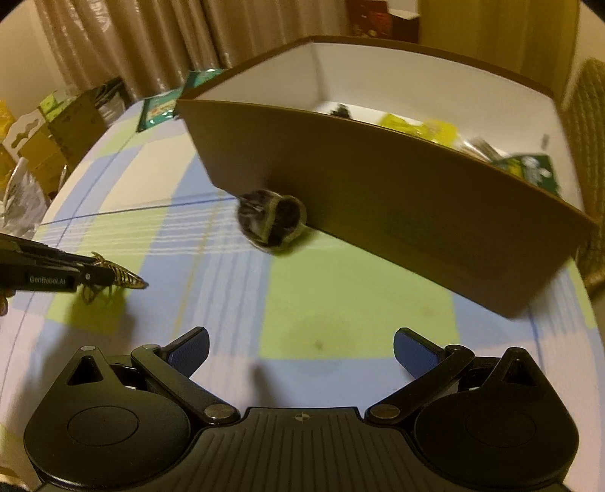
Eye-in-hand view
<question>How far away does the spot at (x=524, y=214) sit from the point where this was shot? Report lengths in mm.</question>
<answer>109 mm from the camera.</answer>
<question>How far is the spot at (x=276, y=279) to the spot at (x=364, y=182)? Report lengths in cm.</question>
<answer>Looks like 10.4 cm.</answer>
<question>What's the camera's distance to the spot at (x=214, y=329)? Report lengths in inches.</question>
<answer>Its depth is about 8.2 in.</answer>
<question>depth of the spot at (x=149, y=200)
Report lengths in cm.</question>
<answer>I'd estimate 31.1 cm.</answer>
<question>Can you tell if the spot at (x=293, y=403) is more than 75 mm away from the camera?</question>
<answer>yes</answer>
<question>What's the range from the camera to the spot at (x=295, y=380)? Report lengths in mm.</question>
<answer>Maybe 178 mm.</answer>
